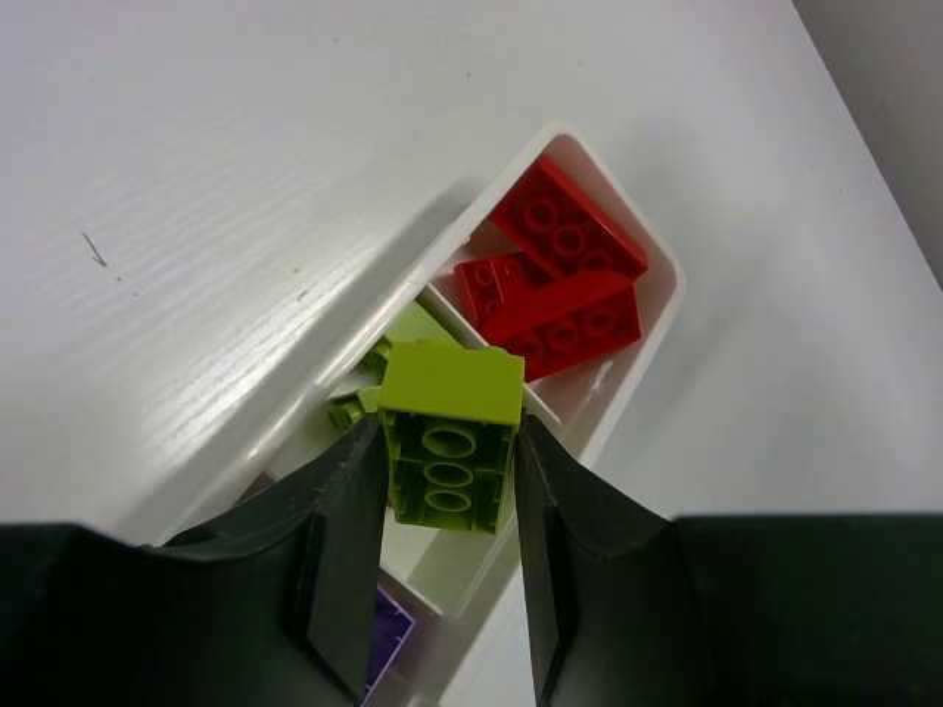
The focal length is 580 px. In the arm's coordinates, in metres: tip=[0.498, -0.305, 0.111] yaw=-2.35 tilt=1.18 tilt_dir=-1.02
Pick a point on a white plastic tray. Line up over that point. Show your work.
White plastic tray: at (453, 603)
Spot straight below the gripper: (451, 425)
Error right in the image ~ 0.033 m
Error up in the image ~ -0.055 m
Image right, in the arm's axes = (cos(yaw), sin(yaw)) = (cos(-2.35), sin(-2.35)) = (-0.703, -0.711)
Image up, in the arm's axes = (-sin(yaw), cos(yaw)) = (0.711, -0.703)
Move = error right * image right + error up * image up = 0.033 * (-0.703, -0.711) + (-0.055) * (0.711, -0.703) = (-0.062, 0.015) m
New position = tip + move = (0.498, -0.305) + (-0.062, 0.015) = (0.436, -0.290) m
Length of the move = sqrt((-0.062)**2 + 0.015**2) = 0.064 m
Lined up already (within 0.02 m)? 0.064 >= 0.02, so no
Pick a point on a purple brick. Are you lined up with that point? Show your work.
Purple brick: at (394, 625)
Spot straight below the gripper: (451, 425)
Error right in the image ~ 0.011 m, after correcting for the viewing angle (in raw pixels, the point is left of the landing spot)
Error up in the image ~ -0.059 m
Image right, in the arm's axes = (cos(yaw), sin(yaw)) = (cos(-2.35), sin(-2.35)) = (-0.703, -0.711)
Image up, in the arm's axes = (-sin(yaw), cos(yaw)) = (0.711, -0.703)
Move = error right * image right + error up * image up = 0.011 * (-0.703, -0.711) + (-0.059) * (0.711, -0.703) = (-0.050, 0.034) m
New position = tip + move = (0.498, -0.305) + (-0.050, 0.034) = (0.448, -0.271) m
Length of the move = sqrt((-0.050)**2 + 0.034**2) = 0.060 m
Lined up (within 0.02 m)? 0.060 >= 0.02, so no
